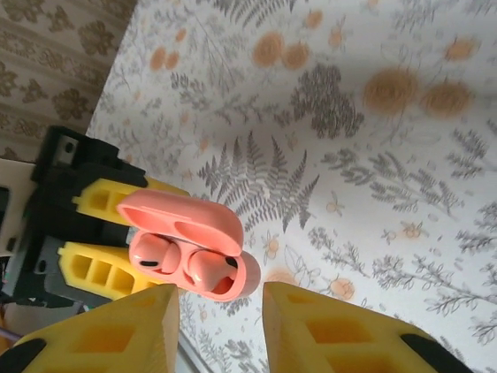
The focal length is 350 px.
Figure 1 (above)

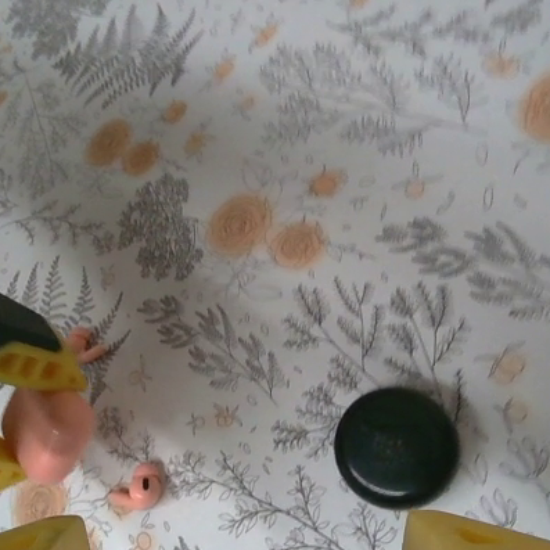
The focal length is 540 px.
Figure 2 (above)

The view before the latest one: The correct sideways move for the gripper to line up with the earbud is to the left.
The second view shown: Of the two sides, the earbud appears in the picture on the left.
